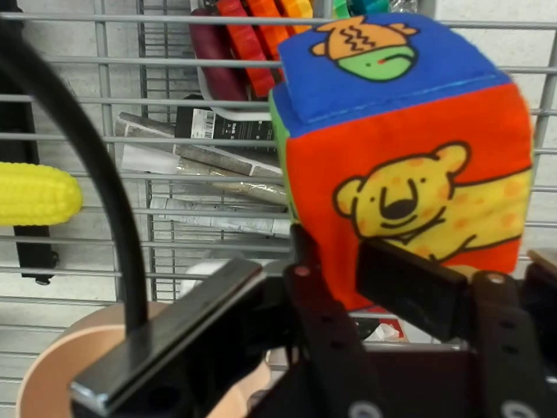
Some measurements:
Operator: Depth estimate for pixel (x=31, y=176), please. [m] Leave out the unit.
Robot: 0.215
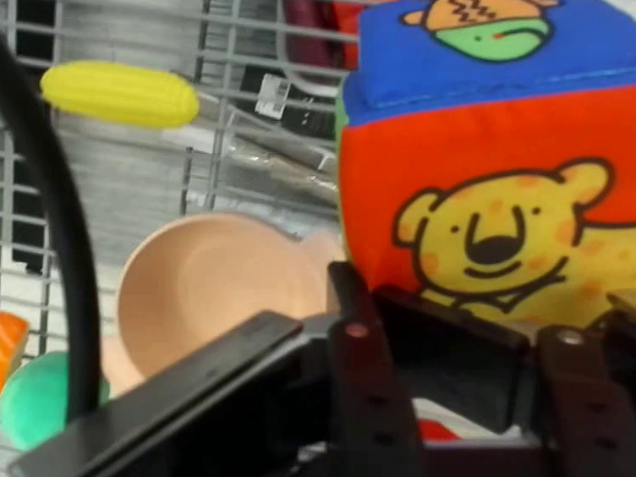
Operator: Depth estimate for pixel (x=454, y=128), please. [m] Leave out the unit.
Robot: 0.138
